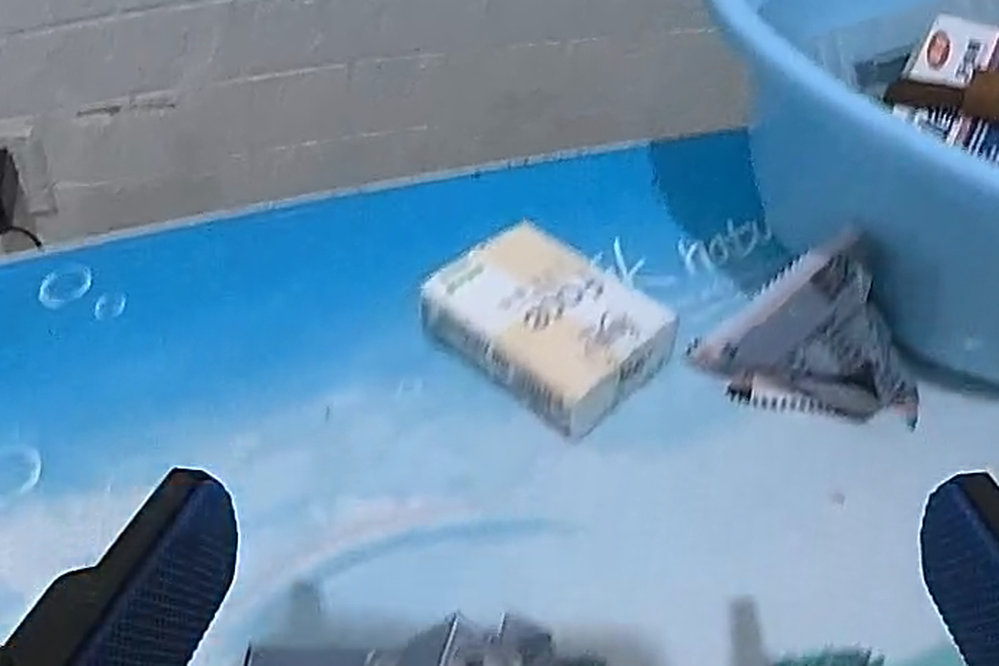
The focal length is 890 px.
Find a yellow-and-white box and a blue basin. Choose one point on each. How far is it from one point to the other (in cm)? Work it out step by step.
Yellow-and-white box: at (549, 325), depth ≈ 24.8 cm
Blue basin: at (989, 260), depth ≈ 21.9 cm
Gap in the image plane ≈ 12.0 cm
Depth gap = 24.8 - 21.9 = 2.9 cm
Distance = sqrt(gap in the image plane^2 + depth gap^2) = sqrt(12.0^2 + 2.9^2) = 12.3 cm
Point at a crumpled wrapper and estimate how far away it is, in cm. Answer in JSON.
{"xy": [809, 346], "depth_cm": 25.0}
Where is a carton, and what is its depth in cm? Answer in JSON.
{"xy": [975, 58], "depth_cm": 25.1}
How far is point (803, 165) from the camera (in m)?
0.262
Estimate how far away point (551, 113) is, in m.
0.853
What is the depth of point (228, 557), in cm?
10.5
